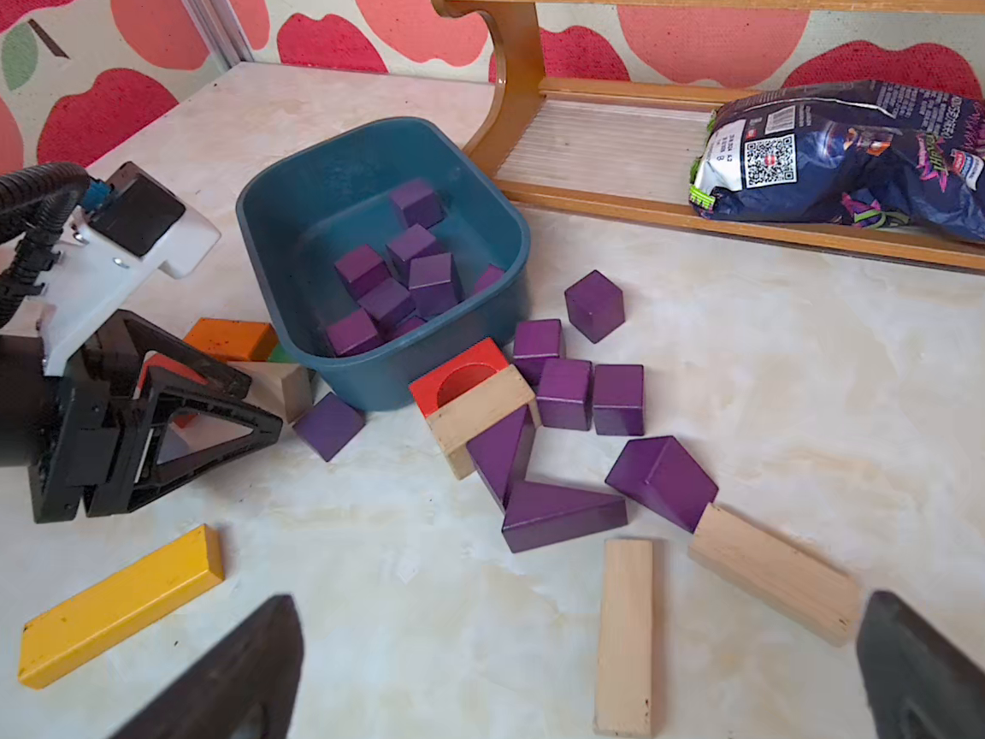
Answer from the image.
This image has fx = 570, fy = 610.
Q: If only the right half of the picture were blacked out, would the yellow bar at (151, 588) be mostly blacked out too?
A: no
Q: Which side of the yellow bar, left or right in the camera view, faces away from the purple brick at (658, 474)?
A: left
Q: Suppose the picture is drawn on a screen starting at its bottom row. Which shows up first, the purple brick at (658, 474) or the yellow bar?
A: the yellow bar
Q: Trimming the image upward from its lower edge, which of the purple brick at (658, 474) or the yellow bar is the last to be trimmed off?
A: the purple brick
